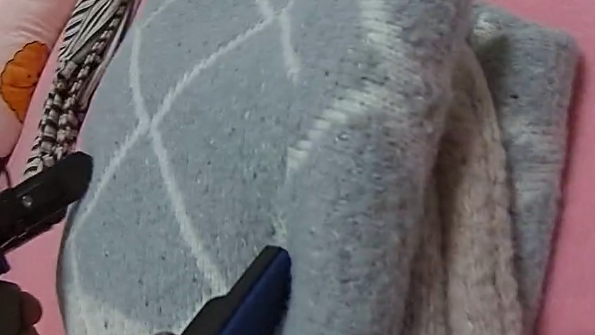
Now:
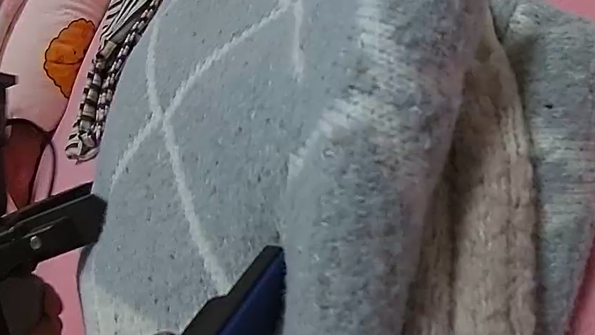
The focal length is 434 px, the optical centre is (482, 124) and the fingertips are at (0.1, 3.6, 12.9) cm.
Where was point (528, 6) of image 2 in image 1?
[490, 14]
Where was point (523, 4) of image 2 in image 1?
[485, 13]
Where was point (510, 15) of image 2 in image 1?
[475, 22]
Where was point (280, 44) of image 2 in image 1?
[270, 50]
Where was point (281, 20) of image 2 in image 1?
[267, 30]
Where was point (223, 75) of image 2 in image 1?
[213, 80]
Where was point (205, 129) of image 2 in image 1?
[195, 131]
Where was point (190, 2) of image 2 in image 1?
[171, 14]
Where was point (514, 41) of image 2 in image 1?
[479, 44]
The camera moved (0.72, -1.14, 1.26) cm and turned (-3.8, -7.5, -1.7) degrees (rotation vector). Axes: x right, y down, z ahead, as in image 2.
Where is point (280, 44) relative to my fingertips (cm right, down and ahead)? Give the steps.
Same point in image 1: (270, 50)
Lens distortion: too large to triangulate
Estimated depth ≈ 12.2 cm
Right of the camera ≈ -6.2 cm
Down from the camera ≈ -2.5 cm
Offset = (right, down, depth) - fingertips = (-6.2, -2.5, 12.2) - (0.1, 3.6, 12.9) = (-6.3, -6.1, -0.7) cm
Between the fingers? no
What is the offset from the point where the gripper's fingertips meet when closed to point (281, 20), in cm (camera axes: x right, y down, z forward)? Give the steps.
Same point in image 1: (267, 30)
Lens distortion: too large to triangulate
Estimated depth ≈ 12.8 cm
Right of the camera ≈ -6.6 cm
Down from the camera ≈ -3.4 cm
Offset = (right, down, depth) - fingertips = (-6.6, -3.4, 12.8) - (0.1, 3.6, 12.9) = (-6.7, -7.0, -0.1) cm
Between the fingers? no
